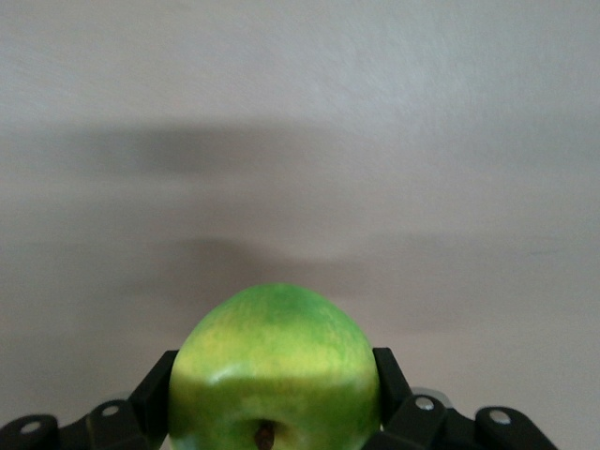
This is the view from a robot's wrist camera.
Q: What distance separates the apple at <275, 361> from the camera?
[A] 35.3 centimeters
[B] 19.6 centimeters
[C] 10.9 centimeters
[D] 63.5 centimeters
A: [C]
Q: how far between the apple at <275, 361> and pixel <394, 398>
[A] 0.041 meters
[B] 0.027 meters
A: [A]
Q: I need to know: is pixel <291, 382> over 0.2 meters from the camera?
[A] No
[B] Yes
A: [A]
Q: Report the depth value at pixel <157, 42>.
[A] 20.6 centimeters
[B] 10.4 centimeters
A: [A]
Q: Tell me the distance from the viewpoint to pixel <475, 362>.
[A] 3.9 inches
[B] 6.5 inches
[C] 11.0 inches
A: [C]
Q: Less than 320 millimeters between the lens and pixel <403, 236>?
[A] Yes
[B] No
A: [A]
